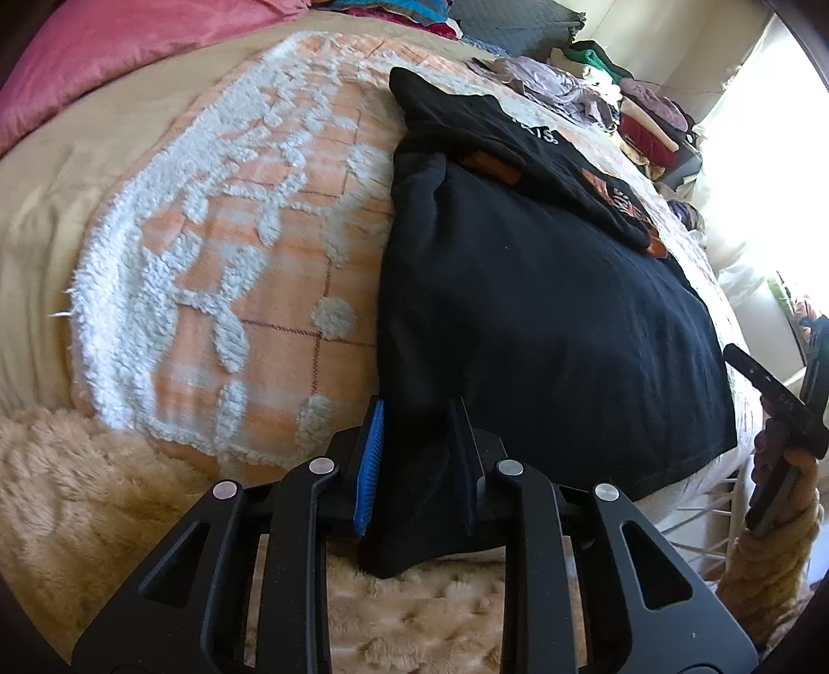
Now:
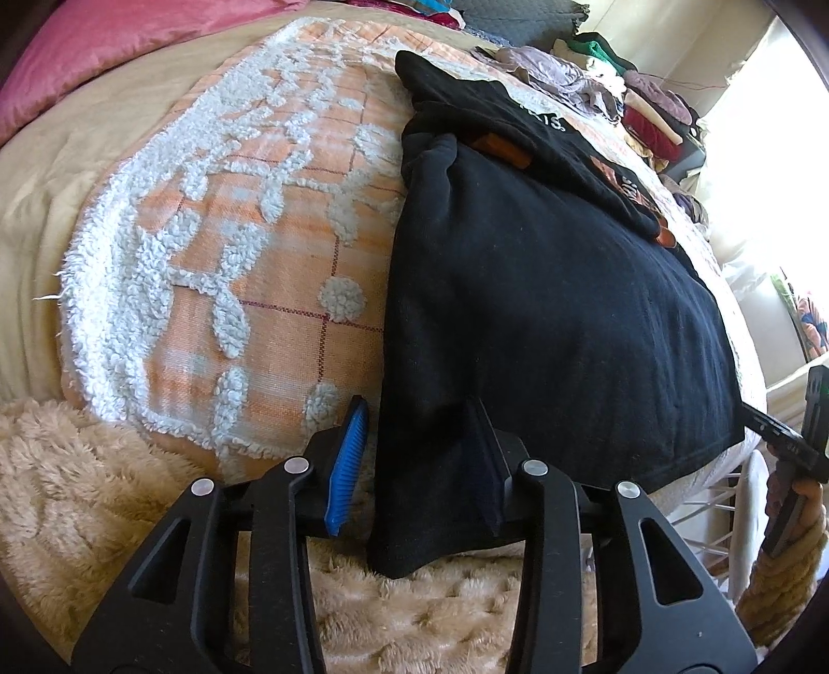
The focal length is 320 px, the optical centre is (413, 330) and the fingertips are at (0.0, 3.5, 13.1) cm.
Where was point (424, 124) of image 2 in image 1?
[416, 142]
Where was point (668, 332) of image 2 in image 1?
[655, 344]
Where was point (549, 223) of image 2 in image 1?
[537, 239]
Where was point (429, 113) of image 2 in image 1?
[421, 132]
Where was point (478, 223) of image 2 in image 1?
[464, 243]
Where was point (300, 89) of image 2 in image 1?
[296, 108]
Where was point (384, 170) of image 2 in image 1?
[375, 192]
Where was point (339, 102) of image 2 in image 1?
[333, 121]
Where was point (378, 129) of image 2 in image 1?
[371, 149]
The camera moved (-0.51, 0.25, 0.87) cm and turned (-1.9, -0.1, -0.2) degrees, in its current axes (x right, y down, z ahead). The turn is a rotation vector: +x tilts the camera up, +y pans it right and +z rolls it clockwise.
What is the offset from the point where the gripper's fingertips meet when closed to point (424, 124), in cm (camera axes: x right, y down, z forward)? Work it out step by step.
In image 1: (416, 142)
Lens distortion: too large to triangulate
Depth by eye ≈ 19.0 cm
Right of the camera ≈ 0.8 cm
Down from the camera ≈ -14.4 cm
Offset = (right, down, depth) - fingertips = (0.8, -14.4, 19.0) - (0.0, 3.5, 13.1) = (0.8, -17.9, 5.9) cm
Between the fingers? no
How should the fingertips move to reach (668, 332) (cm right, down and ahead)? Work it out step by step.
In image 1: (655, 344)
Lens distortion: too large to triangulate
Depth by eye ≈ 18.6 cm
Right of the camera ≈ 19.3 cm
Down from the camera ≈ 0.1 cm
Offset = (right, down, depth) - fingertips = (19.3, 0.1, 18.6) - (0.0, 3.5, 13.1) = (19.3, -3.4, 5.5) cm
Between the fingers? no
